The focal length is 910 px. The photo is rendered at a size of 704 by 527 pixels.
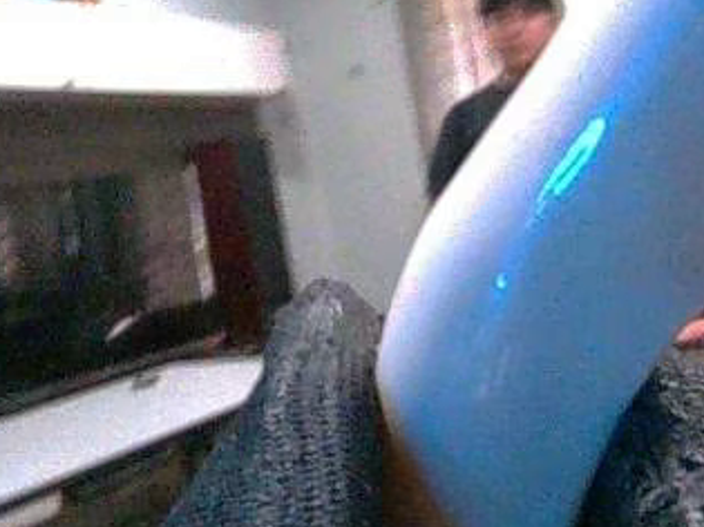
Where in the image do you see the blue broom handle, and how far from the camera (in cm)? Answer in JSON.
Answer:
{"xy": [676, 161], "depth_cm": 6.8}

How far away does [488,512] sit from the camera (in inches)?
2.81

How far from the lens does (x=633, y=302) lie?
0.227 feet

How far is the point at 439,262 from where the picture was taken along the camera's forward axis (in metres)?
0.074

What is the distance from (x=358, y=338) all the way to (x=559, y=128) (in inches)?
1.12

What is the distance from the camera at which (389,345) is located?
3.05 inches

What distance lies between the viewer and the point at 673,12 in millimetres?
67

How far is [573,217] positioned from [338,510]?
0.028 meters

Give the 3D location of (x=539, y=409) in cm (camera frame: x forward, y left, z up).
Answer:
(6.9, -1.4, -1.1)

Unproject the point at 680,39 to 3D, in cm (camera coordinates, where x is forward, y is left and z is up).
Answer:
(6.7, -2.4, 1.7)

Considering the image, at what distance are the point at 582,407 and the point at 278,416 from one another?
0.024 m

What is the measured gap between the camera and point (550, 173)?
0.227 ft

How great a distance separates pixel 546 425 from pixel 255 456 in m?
0.022

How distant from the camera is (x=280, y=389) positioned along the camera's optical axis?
0.076m

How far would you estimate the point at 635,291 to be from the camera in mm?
69
